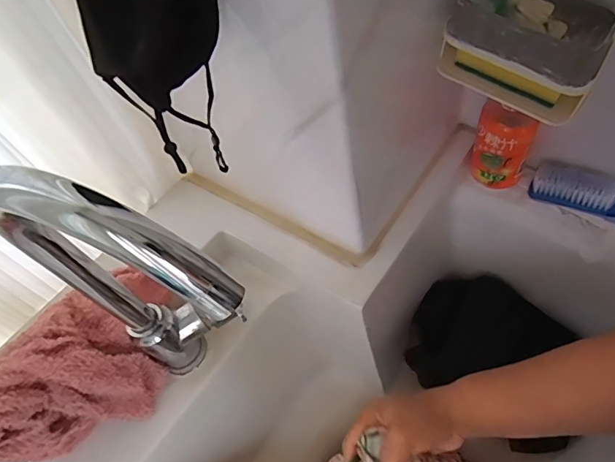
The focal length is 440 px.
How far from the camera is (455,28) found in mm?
357

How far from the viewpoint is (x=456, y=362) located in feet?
1.894

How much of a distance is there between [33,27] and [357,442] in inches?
16.72

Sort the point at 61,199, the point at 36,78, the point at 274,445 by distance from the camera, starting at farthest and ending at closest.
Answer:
the point at 274,445 → the point at 36,78 → the point at 61,199

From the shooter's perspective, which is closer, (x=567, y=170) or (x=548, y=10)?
(x=548, y=10)

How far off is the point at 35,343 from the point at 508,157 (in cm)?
49.6

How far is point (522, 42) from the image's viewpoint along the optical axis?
324 millimetres

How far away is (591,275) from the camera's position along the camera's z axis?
1.571ft

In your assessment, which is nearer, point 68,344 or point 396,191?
point 68,344

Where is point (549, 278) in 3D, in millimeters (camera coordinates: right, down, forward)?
(302, 59, 517)

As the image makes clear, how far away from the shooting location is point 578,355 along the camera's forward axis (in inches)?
13.48

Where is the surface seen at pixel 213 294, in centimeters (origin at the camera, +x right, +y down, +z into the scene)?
(-4.5, 3.1, 22.9)

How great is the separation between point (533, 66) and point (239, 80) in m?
0.240

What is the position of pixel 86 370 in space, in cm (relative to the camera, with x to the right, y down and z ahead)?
(-19.1, 12.3, 42.4)

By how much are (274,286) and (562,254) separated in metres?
0.342

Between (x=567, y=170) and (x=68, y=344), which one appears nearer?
(x=68, y=344)

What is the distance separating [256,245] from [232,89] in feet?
0.602

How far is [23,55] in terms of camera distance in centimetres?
39.2

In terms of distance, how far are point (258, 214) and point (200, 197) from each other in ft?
0.261

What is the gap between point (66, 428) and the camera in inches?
17.56

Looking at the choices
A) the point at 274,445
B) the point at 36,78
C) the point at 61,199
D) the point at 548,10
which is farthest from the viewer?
the point at 274,445

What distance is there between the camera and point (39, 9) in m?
0.362

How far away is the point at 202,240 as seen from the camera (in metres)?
0.546
